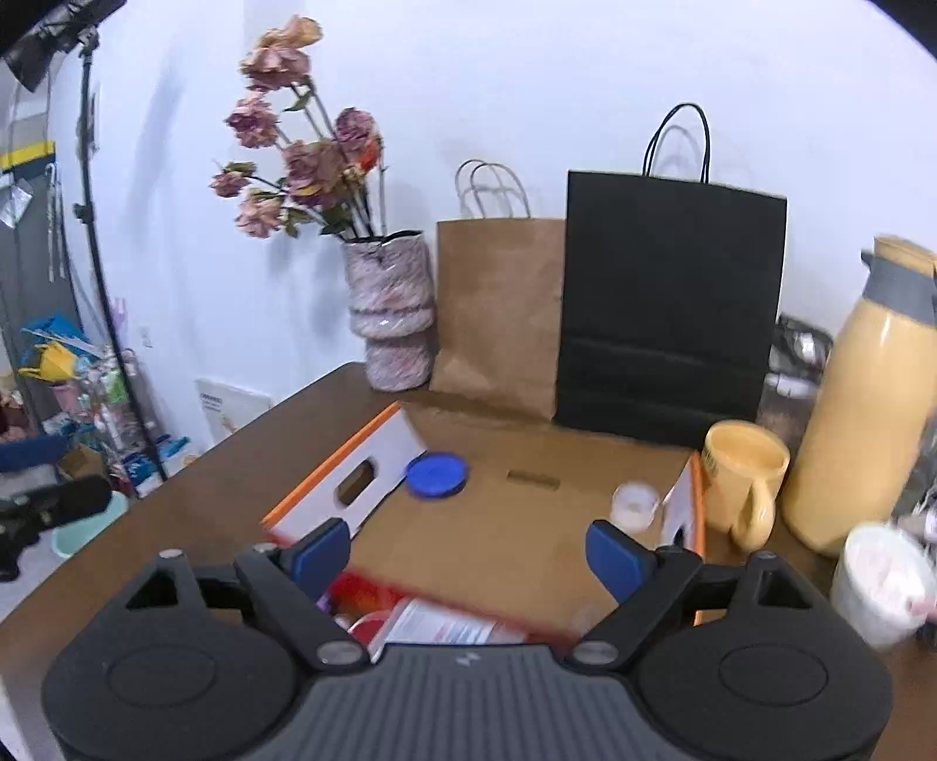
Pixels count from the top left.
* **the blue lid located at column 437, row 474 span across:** 7 cm
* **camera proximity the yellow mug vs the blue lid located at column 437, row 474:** the yellow mug
